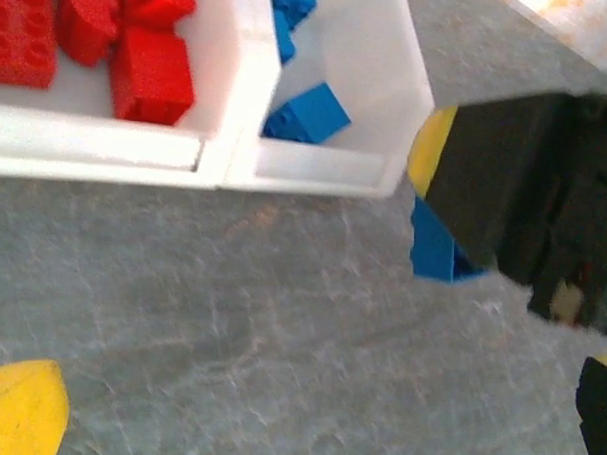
Prompt: Give me the side offset to the red lego located at (15, 53), measured from the fingertips. Roughly is fine.
Response: It comes to 14 centimetres left.

Prompt: Say whether the blue lego located at (313, 116) is less than 50 centimetres from the pincer tips. Answer yes or no.
Response: Yes

Prompt: Estimate how far from the lens the red lego located at (15, 53) is. Roughly is fine.
Response: Somewhere near 23 centimetres.

